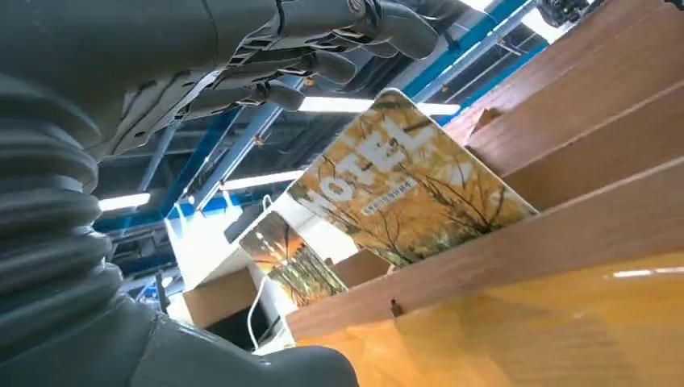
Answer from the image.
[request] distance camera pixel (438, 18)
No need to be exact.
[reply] 3082 millimeters or so.
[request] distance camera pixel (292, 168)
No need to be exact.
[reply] 4500 millimeters or so.
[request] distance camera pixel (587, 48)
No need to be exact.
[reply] 174 millimeters or so.
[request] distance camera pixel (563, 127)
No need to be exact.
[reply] 152 millimeters or so.
